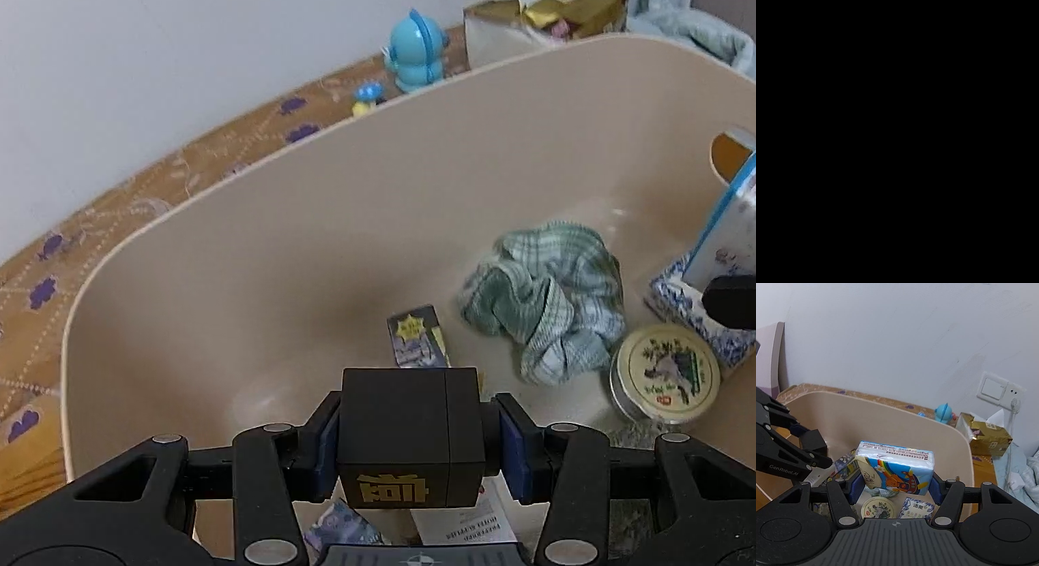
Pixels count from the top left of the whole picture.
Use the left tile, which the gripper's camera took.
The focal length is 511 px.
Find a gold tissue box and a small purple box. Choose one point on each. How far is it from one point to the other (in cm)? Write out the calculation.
Gold tissue box: at (567, 12), depth: about 35.8 cm
Small purple box: at (418, 338), depth: about 23.3 cm
Difference in the image plane: about 27.3 cm
Depth difference = 35.8 - 23.3 = 12.5 cm
Distance = sqrt(difference in the image plane^2 + depth difference^2) = sqrt(27.3^2 + 12.5^2) = 30.0 cm
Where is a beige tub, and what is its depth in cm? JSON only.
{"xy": [164, 247], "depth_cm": 17.0}
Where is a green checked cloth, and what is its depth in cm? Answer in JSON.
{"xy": [550, 301], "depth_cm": 21.6}
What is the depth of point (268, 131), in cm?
40.7
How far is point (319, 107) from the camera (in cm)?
42.0
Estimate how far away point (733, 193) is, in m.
0.110
